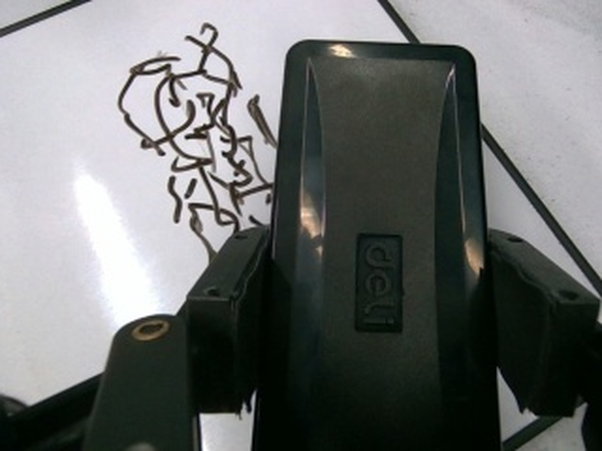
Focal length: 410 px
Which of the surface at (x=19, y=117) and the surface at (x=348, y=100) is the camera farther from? The surface at (x=19, y=117)
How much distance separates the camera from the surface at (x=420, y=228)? ~0.078 m
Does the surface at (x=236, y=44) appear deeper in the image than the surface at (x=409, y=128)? Yes
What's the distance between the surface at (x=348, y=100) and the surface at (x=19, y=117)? ~0.126 m
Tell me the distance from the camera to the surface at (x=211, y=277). ~0.072 m
